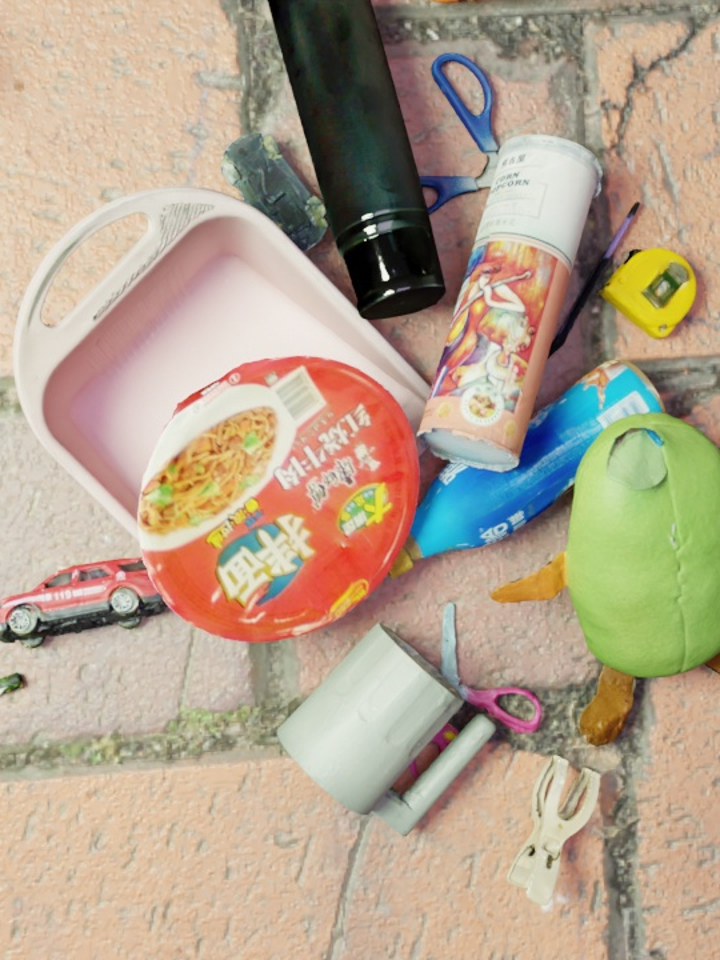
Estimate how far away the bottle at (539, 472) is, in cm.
84.7
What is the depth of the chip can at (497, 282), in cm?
81.1
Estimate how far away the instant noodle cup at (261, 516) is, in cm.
78.9
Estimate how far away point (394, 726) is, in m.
0.794
